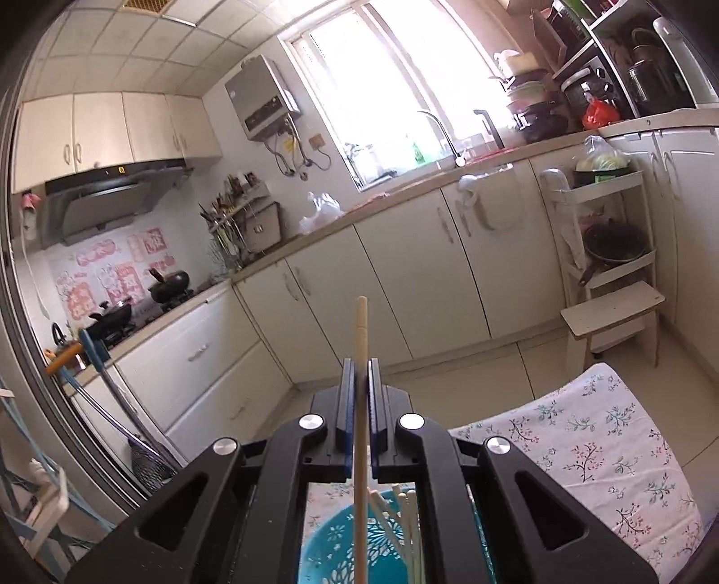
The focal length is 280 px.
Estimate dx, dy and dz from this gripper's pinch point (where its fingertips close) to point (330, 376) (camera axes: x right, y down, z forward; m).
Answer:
(-0.169, 0.373, 1.324)

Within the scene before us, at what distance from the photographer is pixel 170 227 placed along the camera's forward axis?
1565 millimetres

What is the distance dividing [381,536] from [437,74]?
6.076 feet

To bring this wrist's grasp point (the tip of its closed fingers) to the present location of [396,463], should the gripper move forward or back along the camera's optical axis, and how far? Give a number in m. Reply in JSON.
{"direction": "back", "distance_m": 0.062}

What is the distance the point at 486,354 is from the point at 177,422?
4.466 feet

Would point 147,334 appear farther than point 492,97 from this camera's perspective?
No

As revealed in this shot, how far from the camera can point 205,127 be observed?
59.28 inches

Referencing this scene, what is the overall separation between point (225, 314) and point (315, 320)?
18.26 inches

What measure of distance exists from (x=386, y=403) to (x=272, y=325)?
140.0cm

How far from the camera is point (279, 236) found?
165.0 cm

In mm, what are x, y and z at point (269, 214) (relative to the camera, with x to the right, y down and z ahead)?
(-597, -562, 1671)

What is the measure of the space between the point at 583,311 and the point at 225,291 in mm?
1548

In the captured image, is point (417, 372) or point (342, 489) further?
point (417, 372)

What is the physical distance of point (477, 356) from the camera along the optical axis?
116.5 centimetres

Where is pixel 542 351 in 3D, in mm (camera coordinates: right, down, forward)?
(754, 211, 964)

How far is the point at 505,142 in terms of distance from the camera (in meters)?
1.170

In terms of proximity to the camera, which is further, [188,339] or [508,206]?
[188,339]

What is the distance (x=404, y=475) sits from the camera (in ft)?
0.220

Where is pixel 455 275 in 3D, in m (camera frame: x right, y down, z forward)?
(0.369, -0.099, 1.038)

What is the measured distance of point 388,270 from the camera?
1112 mm

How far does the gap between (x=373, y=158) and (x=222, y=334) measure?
4.178ft

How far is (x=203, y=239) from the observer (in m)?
1.781

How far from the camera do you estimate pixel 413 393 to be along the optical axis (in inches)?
45.19

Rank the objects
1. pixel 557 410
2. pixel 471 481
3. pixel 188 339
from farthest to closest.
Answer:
pixel 188 339
pixel 557 410
pixel 471 481

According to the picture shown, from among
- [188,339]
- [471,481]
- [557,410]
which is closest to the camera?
[471,481]

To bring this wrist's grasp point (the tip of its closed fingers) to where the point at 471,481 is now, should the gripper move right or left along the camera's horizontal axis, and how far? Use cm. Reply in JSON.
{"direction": "right", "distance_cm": 3.1}

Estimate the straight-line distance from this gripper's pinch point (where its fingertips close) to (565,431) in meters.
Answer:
0.319
